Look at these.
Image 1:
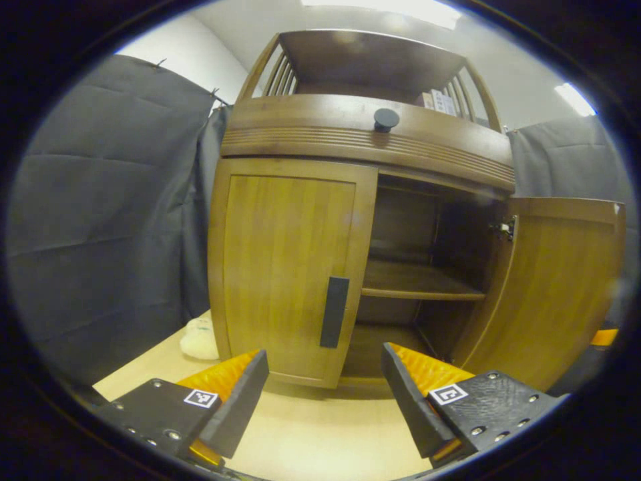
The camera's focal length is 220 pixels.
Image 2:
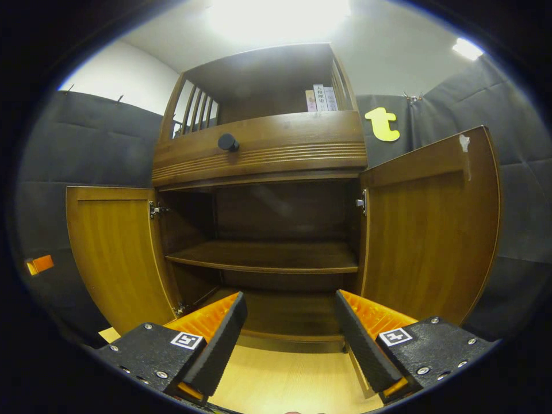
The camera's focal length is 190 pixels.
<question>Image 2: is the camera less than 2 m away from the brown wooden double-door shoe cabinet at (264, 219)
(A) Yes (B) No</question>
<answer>(A) Yes</answer>
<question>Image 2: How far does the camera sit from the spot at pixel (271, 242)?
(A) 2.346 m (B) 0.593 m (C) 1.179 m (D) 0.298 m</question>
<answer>(B) 0.593 m</answer>
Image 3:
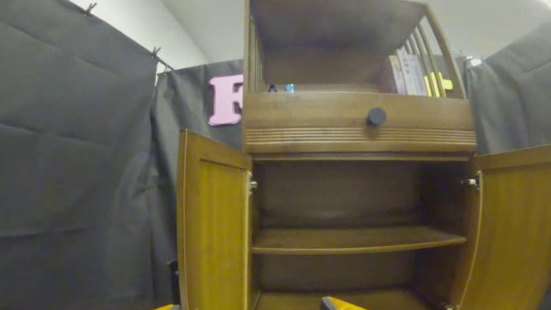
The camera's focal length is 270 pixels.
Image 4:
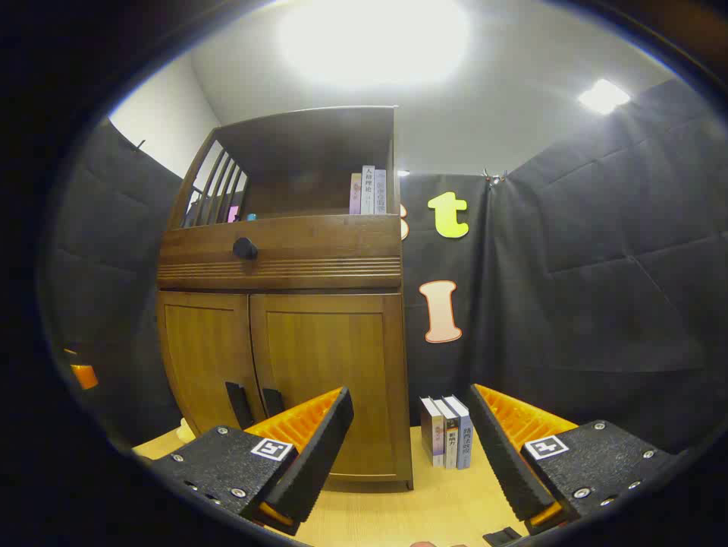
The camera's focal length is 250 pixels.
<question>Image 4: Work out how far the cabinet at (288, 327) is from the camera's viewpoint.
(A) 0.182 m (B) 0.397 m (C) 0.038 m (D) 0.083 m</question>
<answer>(B) 0.397 m</answer>
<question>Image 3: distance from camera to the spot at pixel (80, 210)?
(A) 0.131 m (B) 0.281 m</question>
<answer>(B) 0.281 m</answer>
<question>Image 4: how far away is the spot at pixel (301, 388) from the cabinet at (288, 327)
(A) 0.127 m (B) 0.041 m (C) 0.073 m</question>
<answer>(A) 0.127 m</answer>
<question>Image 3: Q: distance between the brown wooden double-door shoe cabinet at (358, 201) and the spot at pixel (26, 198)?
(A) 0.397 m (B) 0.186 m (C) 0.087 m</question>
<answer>(A) 0.397 m</answer>
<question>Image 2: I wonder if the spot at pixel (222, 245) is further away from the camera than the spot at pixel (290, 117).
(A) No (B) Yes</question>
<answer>(B) Yes</answer>
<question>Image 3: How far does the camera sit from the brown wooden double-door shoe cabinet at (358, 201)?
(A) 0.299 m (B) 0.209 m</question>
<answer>(A) 0.299 m</answer>
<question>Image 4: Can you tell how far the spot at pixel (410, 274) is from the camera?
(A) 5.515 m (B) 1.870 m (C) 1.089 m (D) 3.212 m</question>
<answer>(C) 1.089 m</answer>
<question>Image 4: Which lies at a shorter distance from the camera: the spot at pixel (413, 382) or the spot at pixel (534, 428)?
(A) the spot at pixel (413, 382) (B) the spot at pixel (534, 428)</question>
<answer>(B) the spot at pixel (534, 428)</answer>
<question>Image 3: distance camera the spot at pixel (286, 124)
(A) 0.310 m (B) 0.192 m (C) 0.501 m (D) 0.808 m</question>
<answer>(B) 0.192 m</answer>
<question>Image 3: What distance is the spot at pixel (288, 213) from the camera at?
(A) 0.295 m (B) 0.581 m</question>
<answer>(A) 0.295 m</answer>
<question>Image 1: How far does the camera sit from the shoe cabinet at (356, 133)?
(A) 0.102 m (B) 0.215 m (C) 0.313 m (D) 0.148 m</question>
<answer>(C) 0.313 m</answer>
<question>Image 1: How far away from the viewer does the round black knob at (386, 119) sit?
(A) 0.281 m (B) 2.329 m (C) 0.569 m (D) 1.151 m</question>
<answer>(A) 0.281 m</answer>
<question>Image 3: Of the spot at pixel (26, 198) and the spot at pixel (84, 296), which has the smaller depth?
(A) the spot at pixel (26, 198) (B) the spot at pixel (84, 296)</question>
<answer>(A) the spot at pixel (26, 198)</answer>
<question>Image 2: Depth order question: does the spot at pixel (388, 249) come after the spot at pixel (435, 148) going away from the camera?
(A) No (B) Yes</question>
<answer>(B) Yes</answer>
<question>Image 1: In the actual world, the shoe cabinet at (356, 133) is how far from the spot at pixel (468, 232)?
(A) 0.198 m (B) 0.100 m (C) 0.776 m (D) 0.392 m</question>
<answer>(D) 0.392 m</answer>
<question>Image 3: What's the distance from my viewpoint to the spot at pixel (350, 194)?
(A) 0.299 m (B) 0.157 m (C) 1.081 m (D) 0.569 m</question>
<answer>(A) 0.299 m</answer>
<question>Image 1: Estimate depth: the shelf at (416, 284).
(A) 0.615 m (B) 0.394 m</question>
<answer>(B) 0.394 m</answer>
